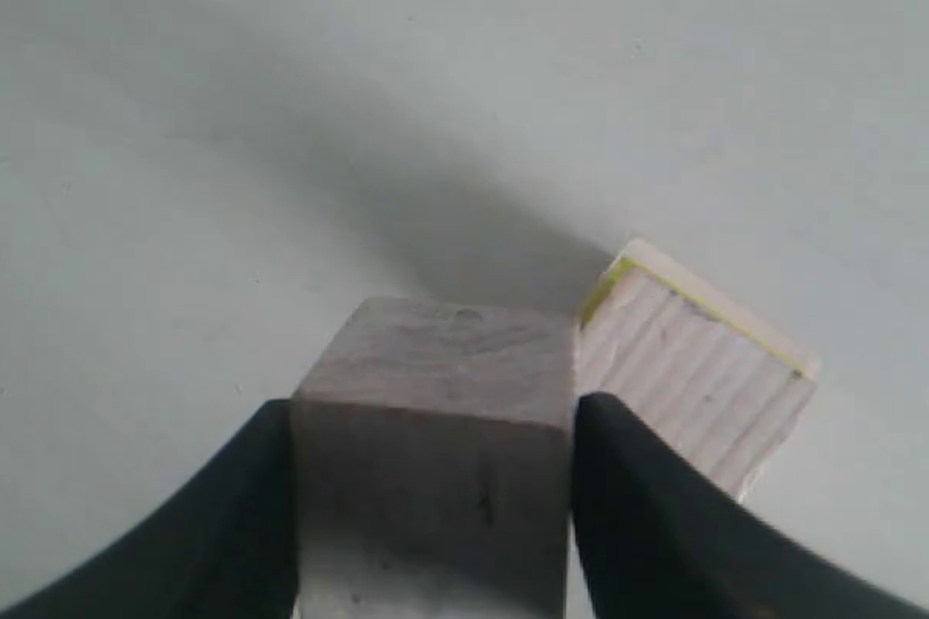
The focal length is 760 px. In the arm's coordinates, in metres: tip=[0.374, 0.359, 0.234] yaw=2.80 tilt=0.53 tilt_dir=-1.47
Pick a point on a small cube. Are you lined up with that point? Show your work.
Small cube: at (433, 473)
Where the gripper would land: (440, 456)
Offset right in the image ≈ 0.003 m
Offset up in the image ≈ 0.000 m
Image right, in the arm's axes = (cos(yaw), sin(yaw)) = (cos(2.80), sin(2.80)) = (-0.942, 0.335)
Image up, in the arm's axes = (-sin(yaw), cos(yaw)) = (-0.335, -0.942)
Move = offset right · image right + offset up · image up = 0.003 · (-0.942, 0.335) + 0.000 · (-0.335, -0.942) = (-0.003, 0.001) m
Target = tip + move = (0.374, 0.359) + (-0.003, 0.001) = (0.371, 0.360) m
Distance to move = √((-0.003)² + 0.001²) = 0.003 m
Lined up (within 0.02 m)? 0.003 < 0.02, so yes
